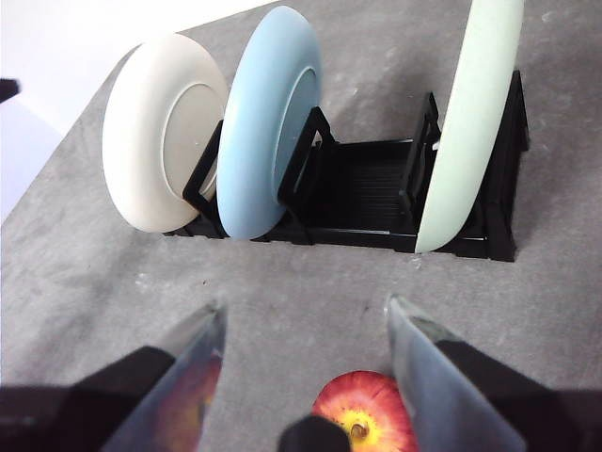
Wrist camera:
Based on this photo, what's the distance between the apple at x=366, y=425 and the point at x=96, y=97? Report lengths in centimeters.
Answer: 91 cm.
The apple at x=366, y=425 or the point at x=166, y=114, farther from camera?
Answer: The point at x=166, y=114.
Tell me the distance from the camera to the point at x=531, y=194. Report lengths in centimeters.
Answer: 34 cm.
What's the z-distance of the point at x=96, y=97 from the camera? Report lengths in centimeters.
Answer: 91 cm.
